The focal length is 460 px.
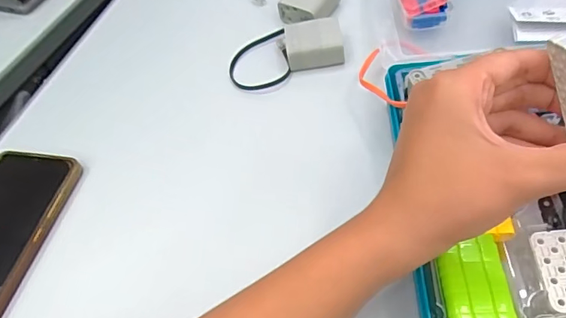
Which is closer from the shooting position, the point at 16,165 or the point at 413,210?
the point at 413,210

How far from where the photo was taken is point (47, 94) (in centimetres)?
44.7

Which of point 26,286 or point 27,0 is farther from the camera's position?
point 27,0

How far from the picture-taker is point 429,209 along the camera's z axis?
0.206 m

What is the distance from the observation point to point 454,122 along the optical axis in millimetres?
206

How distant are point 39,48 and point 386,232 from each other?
17.55 inches

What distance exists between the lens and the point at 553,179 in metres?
0.184

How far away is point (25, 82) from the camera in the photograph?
506mm

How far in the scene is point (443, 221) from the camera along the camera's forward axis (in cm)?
20.3

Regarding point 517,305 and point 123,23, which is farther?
point 123,23

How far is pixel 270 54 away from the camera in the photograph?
0.430m

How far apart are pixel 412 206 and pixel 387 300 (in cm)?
10.8

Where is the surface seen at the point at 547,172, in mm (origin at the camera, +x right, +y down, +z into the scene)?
(114, 5, 185)

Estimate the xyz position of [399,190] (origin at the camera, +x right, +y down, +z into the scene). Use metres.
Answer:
(0.058, 0.015, 0.219)

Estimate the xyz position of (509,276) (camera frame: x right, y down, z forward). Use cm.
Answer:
(13.2, 6.8, 24.8)

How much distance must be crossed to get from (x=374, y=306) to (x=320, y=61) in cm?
21.8

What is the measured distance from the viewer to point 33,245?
35.2 centimetres

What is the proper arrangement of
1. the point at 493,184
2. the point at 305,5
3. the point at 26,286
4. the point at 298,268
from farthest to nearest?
the point at 305,5 > the point at 26,286 > the point at 298,268 > the point at 493,184

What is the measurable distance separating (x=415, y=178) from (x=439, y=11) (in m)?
0.239

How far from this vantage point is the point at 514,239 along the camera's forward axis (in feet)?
0.857

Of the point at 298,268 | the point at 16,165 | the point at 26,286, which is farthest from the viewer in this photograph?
the point at 16,165

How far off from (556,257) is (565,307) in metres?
0.030
